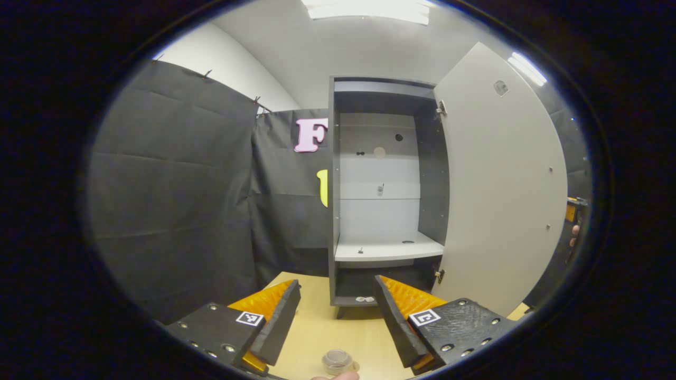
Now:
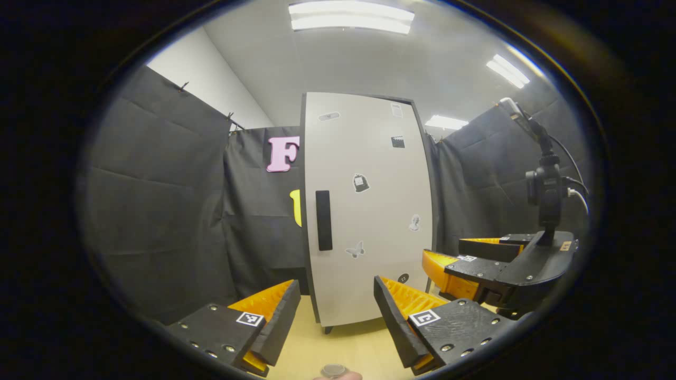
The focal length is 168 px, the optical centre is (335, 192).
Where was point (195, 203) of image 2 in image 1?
[221, 183]
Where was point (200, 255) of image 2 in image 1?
[224, 233]
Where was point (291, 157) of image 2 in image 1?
[319, 138]
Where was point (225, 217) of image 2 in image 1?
[252, 196]
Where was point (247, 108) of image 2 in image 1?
[273, 92]
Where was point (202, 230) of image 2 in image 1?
[227, 209]
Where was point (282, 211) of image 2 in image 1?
[308, 191]
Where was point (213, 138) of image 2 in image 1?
[240, 120]
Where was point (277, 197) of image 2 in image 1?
[304, 176]
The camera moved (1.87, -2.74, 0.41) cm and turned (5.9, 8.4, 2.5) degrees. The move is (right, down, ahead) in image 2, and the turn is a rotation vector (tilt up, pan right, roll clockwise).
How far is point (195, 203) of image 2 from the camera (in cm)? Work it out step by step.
Match in image 1: (221, 183)
Lens distortion: too large to triangulate
Depth ≈ 80.7 cm
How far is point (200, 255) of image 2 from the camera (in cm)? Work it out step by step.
Match in image 1: (224, 233)
Lens distortion: too large to triangulate
Depth ≈ 74.4 cm
